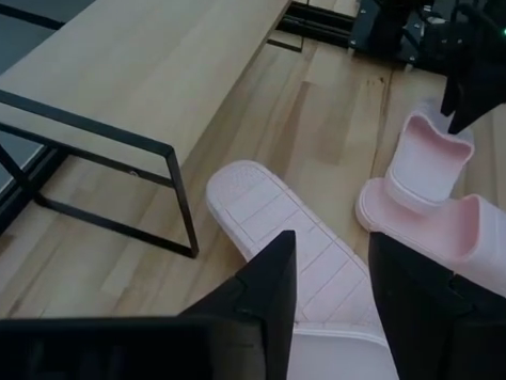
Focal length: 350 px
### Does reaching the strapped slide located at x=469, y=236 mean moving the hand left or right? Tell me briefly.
Right, I think.

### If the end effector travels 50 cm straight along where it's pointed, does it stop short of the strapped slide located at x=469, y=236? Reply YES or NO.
NO.

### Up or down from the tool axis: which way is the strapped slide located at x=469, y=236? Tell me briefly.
Go down.

